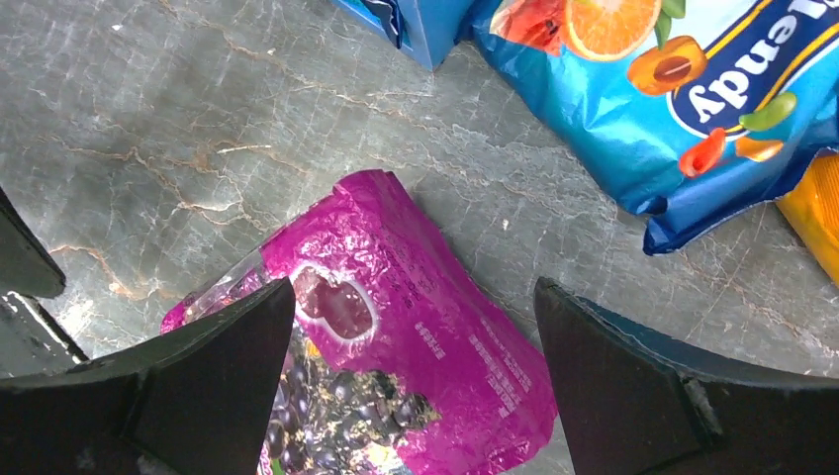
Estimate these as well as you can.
Is a small rightward camera yaw a good way to centre the orange bag at <808, 207>?
Yes.
Which way should the camera turn, right or left, for the orange bag at <808, 207> to leave the frame before whatever is at the centre of the current view does?
Left.
